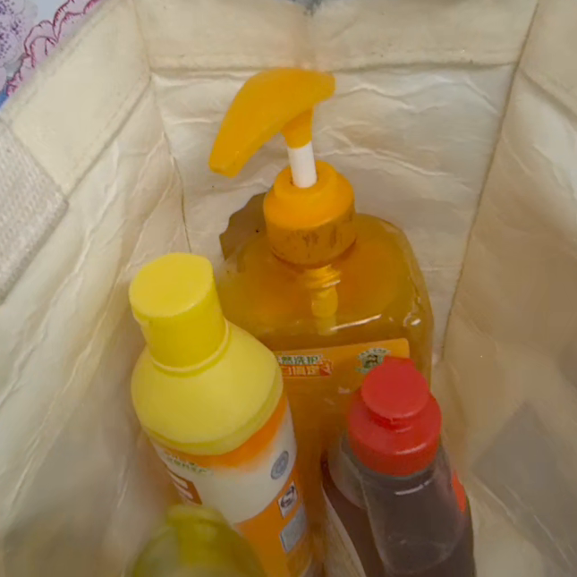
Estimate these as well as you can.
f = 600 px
If the red cap at (393,413) and the yellow cap at (173,294) were both pushed rightward across the camera's view, which of the red cap at (393,413) or the yellow cap at (173,294) would be in the lead? Answer: The red cap.
A bar sliding in from the left side of the image would reach which one last, the yellow cap at (173,294) or the red cap at (393,413)? Answer: The red cap.
If the photo were flipped upside down, which of the yellow cap at (173,294) or the dark-red bottle at (399,529) would end up nearer the bottom edge? Answer: The yellow cap.
